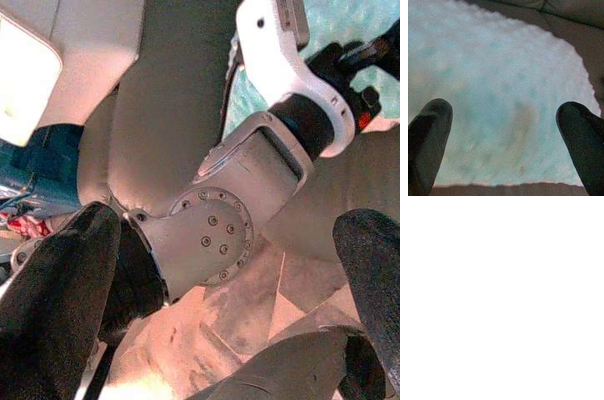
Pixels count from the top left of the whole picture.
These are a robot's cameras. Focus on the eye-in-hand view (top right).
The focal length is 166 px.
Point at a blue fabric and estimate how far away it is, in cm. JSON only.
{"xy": [484, 73], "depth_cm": 13.1}
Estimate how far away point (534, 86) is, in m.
0.15
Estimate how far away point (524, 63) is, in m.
0.15
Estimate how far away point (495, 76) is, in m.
0.13
